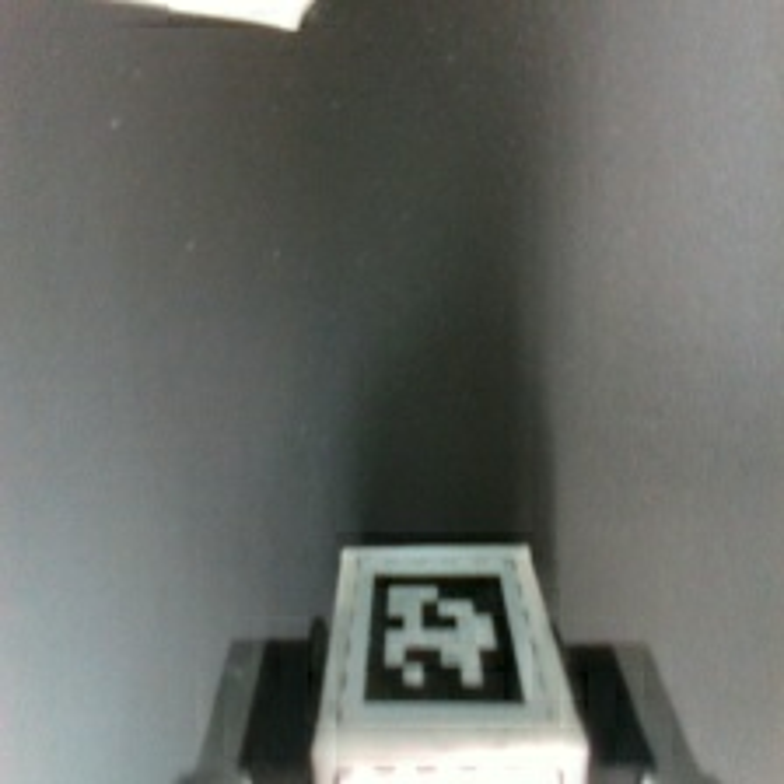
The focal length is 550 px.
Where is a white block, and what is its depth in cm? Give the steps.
Pixel: (446, 666)
Opposite edges: (327, 665), (561, 665)
Apparent span = 561 - 327 = 234 px
Real span ≈ 2.8 cm
Depth = focal length · real span / apparent span = 550 · 2.8 / 234 = 6.6 cm
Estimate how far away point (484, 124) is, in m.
0.081
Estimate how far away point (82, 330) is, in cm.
8.6
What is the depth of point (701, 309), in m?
0.085
